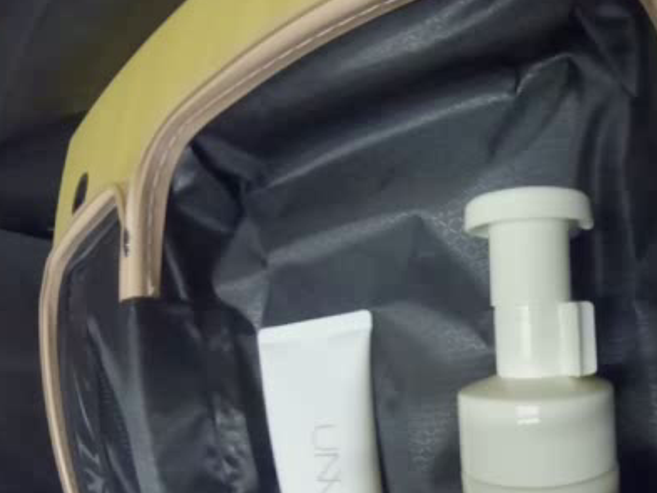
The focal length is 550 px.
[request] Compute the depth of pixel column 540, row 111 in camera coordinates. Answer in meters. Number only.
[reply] 0.178
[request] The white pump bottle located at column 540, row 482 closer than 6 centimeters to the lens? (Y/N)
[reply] N
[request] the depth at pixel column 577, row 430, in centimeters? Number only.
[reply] 9.3
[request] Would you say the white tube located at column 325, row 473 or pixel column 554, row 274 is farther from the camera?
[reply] white tube located at column 325, row 473
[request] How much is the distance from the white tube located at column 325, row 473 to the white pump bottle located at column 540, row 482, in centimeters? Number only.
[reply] 13.1
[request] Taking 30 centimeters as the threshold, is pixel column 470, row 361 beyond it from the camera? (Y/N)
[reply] N
